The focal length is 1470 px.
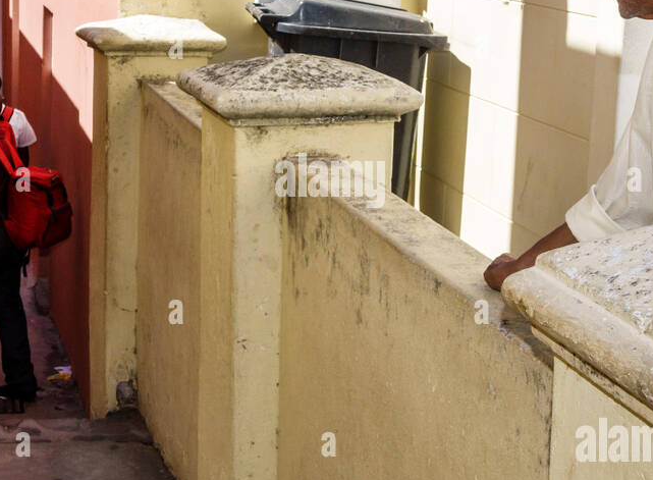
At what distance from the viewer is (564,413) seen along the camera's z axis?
2.50 metres

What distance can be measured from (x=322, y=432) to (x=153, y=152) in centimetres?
318

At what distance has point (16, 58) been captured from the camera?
51.2 feet

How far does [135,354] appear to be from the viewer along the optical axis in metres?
7.95

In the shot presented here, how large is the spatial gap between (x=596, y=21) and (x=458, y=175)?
191cm

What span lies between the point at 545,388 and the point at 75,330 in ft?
23.3

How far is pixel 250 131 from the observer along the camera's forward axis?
4.68 metres

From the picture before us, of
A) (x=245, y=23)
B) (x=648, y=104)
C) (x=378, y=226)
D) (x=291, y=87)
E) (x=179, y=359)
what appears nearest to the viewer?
(x=648, y=104)

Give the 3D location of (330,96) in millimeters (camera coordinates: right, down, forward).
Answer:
(13, -451, 4625)

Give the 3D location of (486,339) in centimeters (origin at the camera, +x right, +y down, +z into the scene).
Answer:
(33, 21, 308)

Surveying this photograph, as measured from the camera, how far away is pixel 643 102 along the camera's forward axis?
3207 mm

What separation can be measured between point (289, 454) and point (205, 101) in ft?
3.93

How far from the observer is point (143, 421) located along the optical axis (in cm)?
787

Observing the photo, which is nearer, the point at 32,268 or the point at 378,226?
the point at 378,226

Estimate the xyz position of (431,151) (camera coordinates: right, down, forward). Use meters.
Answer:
(0.65, -0.55, 9.06)

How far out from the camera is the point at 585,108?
711 centimetres

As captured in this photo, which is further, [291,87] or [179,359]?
[179,359]

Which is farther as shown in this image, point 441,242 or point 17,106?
point 17,106

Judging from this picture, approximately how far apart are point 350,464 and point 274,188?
104cm

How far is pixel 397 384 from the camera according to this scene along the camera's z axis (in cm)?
371

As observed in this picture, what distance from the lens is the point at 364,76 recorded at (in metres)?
4.73

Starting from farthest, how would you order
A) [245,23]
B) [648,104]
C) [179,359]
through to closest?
[245,23] → [179,359] → [648,104]

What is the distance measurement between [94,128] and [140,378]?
1354 mm
